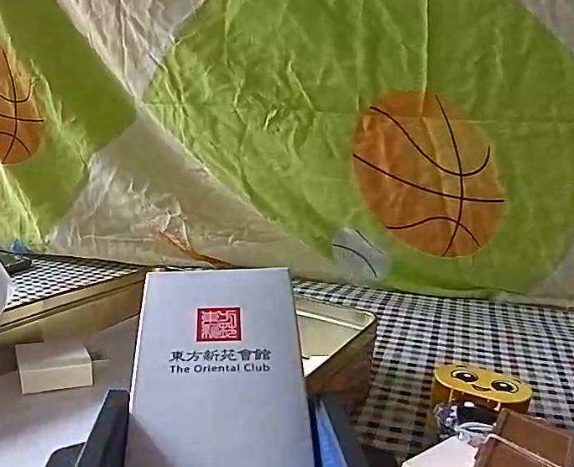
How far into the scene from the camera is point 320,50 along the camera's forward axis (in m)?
0.48

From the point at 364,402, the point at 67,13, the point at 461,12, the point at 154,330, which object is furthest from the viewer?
the point at 67,13

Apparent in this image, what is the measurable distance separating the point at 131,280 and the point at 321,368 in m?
0.20

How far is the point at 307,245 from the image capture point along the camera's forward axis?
21.80 inches

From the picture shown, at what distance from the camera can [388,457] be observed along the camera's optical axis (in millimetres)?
92

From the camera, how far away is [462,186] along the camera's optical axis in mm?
483

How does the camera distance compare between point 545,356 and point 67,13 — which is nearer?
point 545,356

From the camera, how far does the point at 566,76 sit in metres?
0.44

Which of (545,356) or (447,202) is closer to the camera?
(545,356)

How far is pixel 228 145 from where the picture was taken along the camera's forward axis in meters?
0.53

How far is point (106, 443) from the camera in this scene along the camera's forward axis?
0.293ft

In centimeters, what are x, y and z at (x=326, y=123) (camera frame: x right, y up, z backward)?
(4.0, 10.8, -50.1)

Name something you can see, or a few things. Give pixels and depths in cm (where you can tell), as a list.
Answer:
- yellow smiley-face box [480,385]: 27.8 cm
- tin [339,330]
- small white block [53,364]: 28.4 cm

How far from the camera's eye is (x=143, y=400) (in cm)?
10.6

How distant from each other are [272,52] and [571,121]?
0.31 meters

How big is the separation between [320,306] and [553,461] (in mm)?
197

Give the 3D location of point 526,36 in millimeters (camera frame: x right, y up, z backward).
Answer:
(239, 193, -442)

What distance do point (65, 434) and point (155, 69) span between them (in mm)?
407
